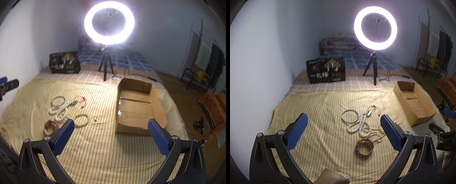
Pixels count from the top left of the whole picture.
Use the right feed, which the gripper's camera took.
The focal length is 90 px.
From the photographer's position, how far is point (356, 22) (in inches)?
13.36

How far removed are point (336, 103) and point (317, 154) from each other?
23.7 centimetres

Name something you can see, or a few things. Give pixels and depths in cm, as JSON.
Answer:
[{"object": "striped bedsheet", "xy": [322, 107], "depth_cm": 37.2}]

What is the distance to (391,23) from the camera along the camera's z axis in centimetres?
32.7

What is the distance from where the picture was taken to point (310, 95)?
43.2cm

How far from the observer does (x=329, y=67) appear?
50.6 cm

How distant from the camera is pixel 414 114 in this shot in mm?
244

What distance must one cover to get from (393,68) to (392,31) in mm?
511

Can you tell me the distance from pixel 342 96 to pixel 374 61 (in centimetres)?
28.5

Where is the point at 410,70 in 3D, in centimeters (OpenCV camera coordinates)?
(157.7, -45.1, 157.2)

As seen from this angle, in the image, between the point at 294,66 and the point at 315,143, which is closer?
the point at 315,143

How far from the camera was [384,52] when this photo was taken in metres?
1.623

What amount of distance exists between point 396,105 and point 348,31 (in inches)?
56.02

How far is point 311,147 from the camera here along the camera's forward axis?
230mm

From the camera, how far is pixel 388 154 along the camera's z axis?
0.198 m

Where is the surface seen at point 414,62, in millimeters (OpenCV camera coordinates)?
(1876, -697, 1640)

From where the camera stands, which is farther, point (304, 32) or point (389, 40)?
point (304, 32)
